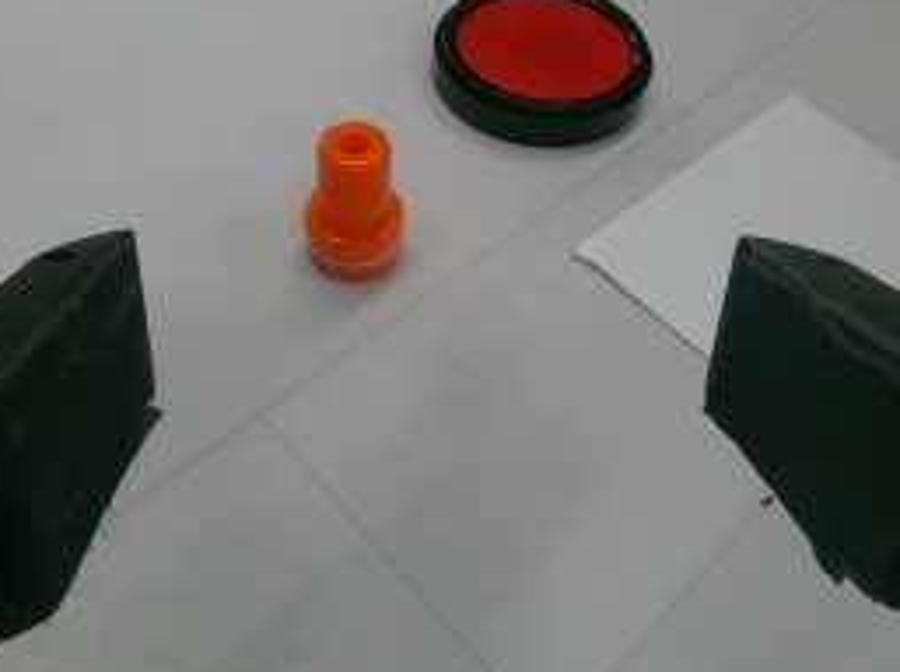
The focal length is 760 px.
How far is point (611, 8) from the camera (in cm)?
24.8
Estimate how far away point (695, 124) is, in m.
0.238
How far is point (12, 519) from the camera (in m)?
0.074
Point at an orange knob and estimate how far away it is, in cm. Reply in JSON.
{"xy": [351, 208], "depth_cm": 18.3}
